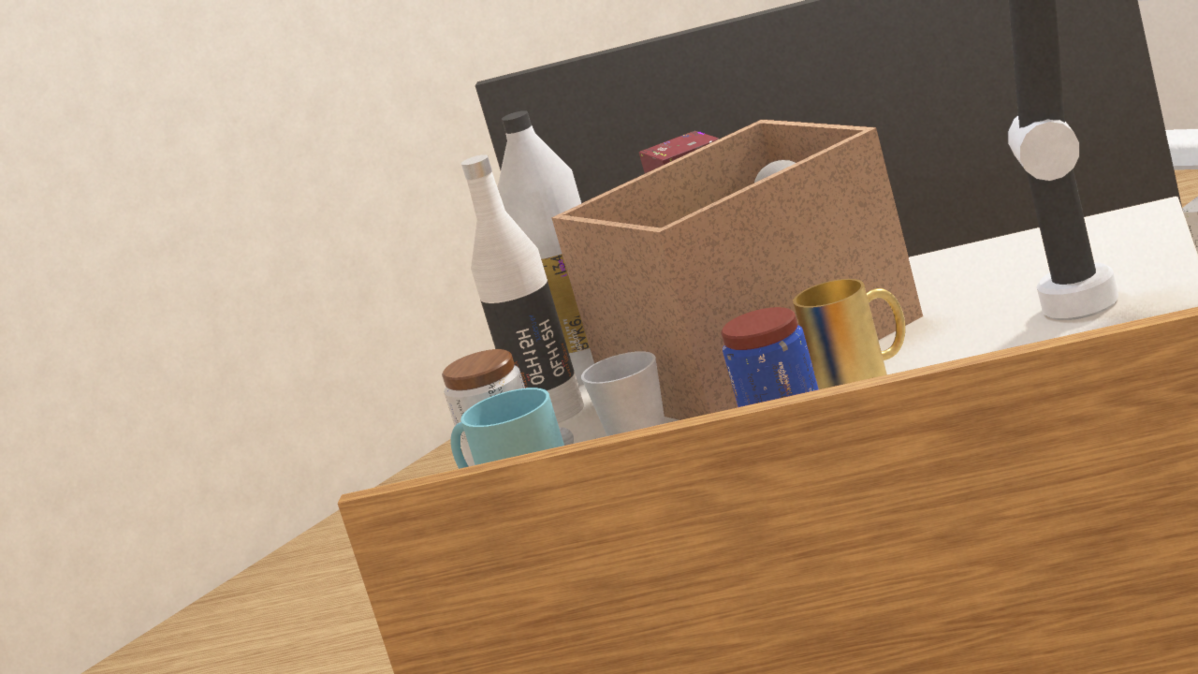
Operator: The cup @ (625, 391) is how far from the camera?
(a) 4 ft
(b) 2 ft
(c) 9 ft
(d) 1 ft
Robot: c
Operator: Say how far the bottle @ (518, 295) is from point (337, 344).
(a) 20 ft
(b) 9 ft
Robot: b
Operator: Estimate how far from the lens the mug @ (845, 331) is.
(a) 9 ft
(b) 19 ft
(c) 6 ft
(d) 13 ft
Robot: a
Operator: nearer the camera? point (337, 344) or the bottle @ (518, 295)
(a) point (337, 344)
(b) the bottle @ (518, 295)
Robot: b
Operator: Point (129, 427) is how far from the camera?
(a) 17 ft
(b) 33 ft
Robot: a
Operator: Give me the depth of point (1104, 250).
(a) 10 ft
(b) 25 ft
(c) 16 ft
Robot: a
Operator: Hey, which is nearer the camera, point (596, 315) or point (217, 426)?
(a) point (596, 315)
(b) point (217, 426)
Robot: a
